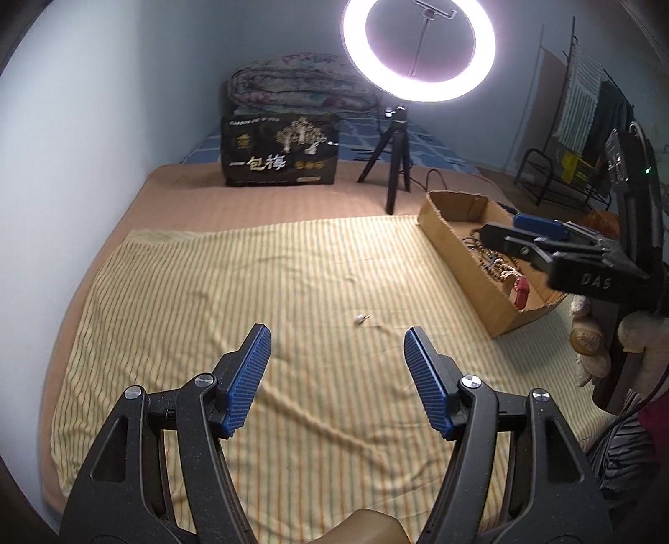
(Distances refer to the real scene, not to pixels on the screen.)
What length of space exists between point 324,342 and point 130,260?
1.050ft

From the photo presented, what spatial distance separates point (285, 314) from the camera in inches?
11.44

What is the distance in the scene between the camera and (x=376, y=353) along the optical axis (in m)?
0.264

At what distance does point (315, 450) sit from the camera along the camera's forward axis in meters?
0.188

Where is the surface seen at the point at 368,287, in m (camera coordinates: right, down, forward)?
(0.043, 0.030, 0.332)

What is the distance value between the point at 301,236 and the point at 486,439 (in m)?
0.366

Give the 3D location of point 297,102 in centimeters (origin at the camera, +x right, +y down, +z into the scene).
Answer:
(-17.2, -73.5, 99.9)

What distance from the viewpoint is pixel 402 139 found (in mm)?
428

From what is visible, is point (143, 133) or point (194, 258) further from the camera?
point (143, 133)

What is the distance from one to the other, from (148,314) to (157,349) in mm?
53

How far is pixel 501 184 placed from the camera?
165.3cm

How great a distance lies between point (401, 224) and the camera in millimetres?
445

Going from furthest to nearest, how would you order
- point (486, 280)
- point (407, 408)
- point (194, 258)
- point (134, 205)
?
point (134, 205) > point (194, 258) > point (486, 280) > point (407, 408)

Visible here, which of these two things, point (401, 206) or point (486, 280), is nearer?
point (486, 280)

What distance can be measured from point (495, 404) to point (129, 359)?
32.9 centimetres

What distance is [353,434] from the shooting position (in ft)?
0.662

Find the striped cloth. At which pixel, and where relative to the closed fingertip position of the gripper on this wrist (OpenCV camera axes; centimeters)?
(188, 301), offset (-18.1, 1.1, 15.0)

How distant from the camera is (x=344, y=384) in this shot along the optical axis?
23.8 cm
